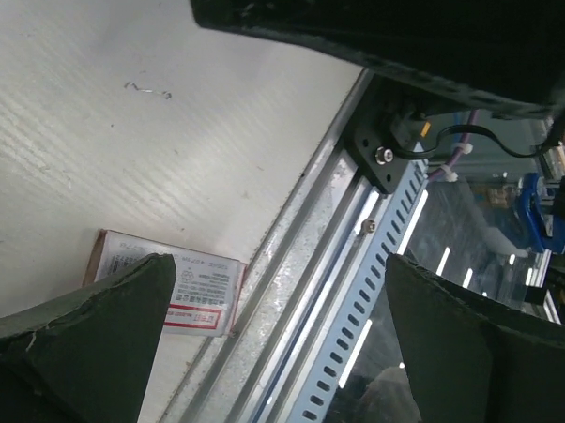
Prompt: nearer the camera? pixel <374, 323> or pixel <164, 280>
Response: Pixel <164, 280>

Prompt: How far is pixel <156, 74> located from pixel <217, 277>? Report lengths in centimetres.
Response: 9.8 centimetres

Prompt: Of the two, pixel <264, 234> and pixel <217, 277>, which one is farther back?
Response: Pixel <264, 234>

Prompt: Depth estimate for pixel <156, 74>, please. Report lengths in centimetres.
Response: 16.6 centimetres

Prompt: What's the distance to pixel <439, 162> from the camera position? Report lengths in centimetres.
Response: 35.9 centimetres

Prompt: i need the depth for pixel <455, 286>
Report lengths in centimetres.
Response: 10.6 centimetres

